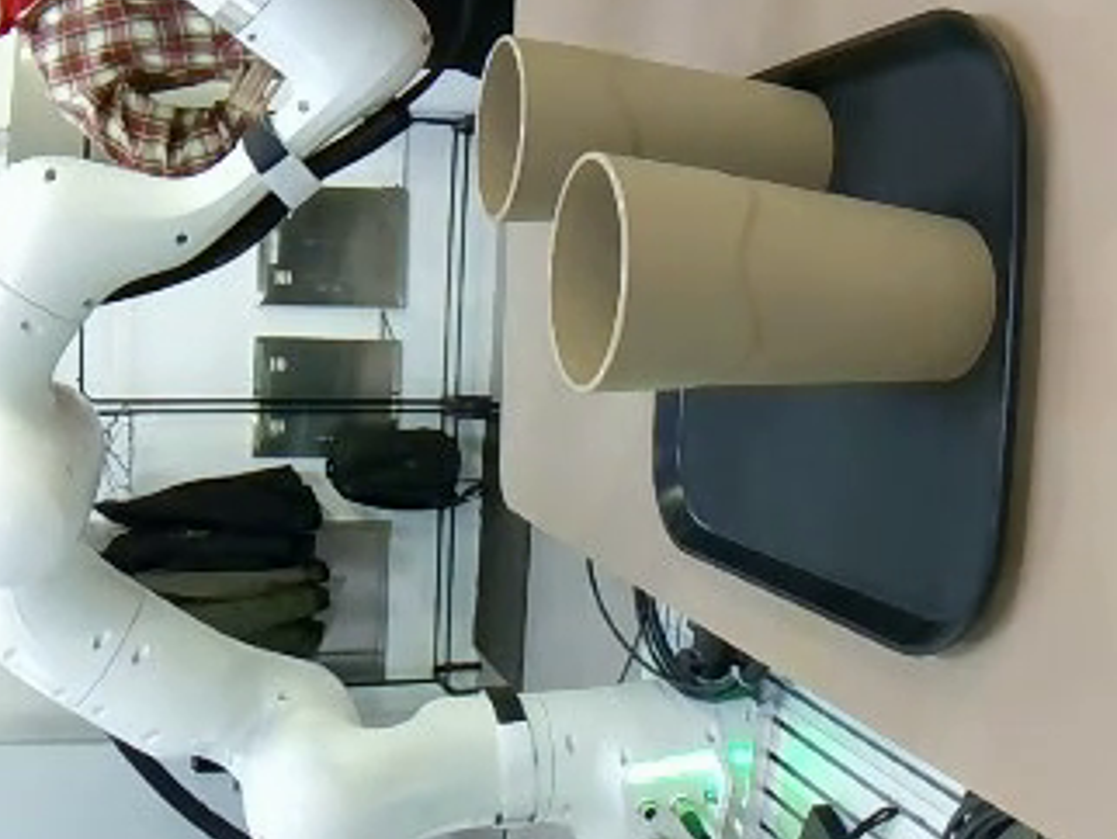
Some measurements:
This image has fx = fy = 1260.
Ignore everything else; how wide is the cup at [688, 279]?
7.2 cm
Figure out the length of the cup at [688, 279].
17.2 cm
